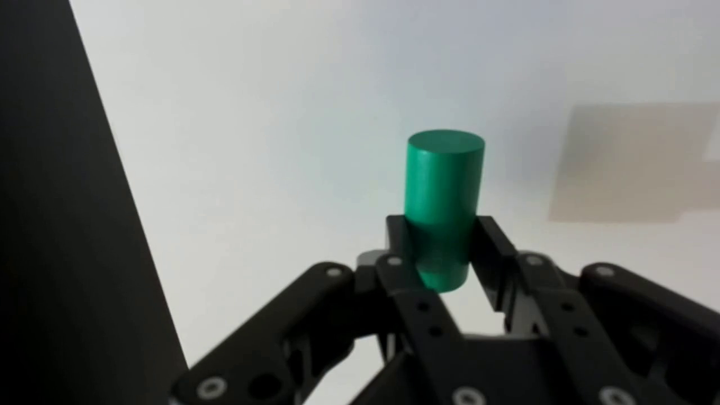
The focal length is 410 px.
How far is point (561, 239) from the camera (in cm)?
21.8
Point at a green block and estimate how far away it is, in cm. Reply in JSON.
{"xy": [446, 152], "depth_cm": 14.1}
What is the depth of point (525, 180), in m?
0.206
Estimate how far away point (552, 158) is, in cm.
19.9
